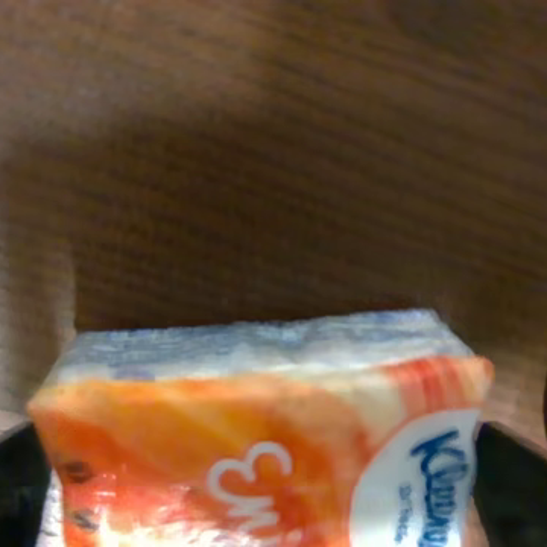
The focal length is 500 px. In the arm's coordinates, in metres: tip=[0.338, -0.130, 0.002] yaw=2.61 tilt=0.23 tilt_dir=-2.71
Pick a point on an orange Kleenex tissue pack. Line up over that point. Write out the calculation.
Orange Kleenex tissue pack: pixel (246, 433)
Spot straight below the gripper: (250, 448)
Error right in the image ≈ -0.003 m
Error up in the image ≈ 0.017 m
Image right, in the arm's axes = (cos(yaw), sin(yaw)) = (cos(2.61), sin(2.61)) = (-0.862, 0.507)
Image up, in the arm's axes = (-sin(yaw), cos(yaw)) = (-0.507, -0.862)
Move = error right · image right + error up · image up = -0.003 · (-0.862, 0.507) + 0.017 · (-0.507, -0.862) = (-0.006, -0.016) m
New position = tip + move = (0.338, -0.130) + (-0.006, -0.016) = (0.332, -0.146) m
Distance to move = √((-0.006)² + (-0.016)²) = 0.017 m
Lined up before moving (within 0.02 m)? 0.017 < 0.02, so yes
